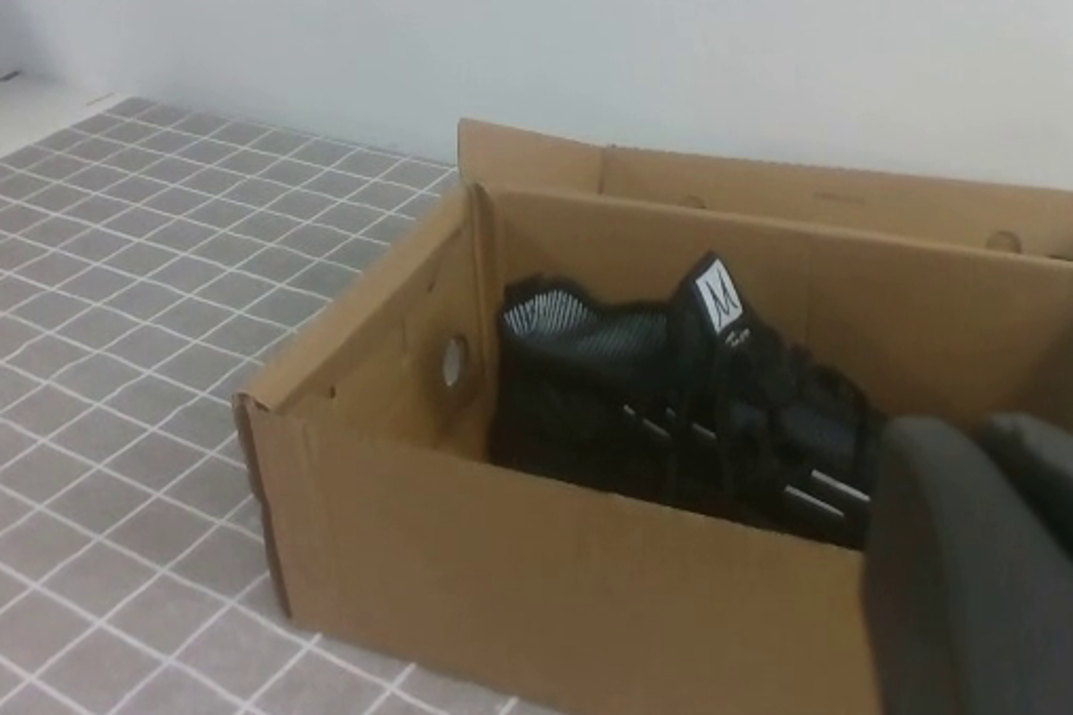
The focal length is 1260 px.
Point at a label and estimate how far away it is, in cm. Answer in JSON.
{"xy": [717, 294], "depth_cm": 57.2}
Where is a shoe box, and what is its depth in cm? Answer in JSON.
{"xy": [705, 635], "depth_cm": 46.8}
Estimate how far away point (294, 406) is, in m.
0.557
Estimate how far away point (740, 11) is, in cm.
77.6
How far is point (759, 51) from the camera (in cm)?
78.2
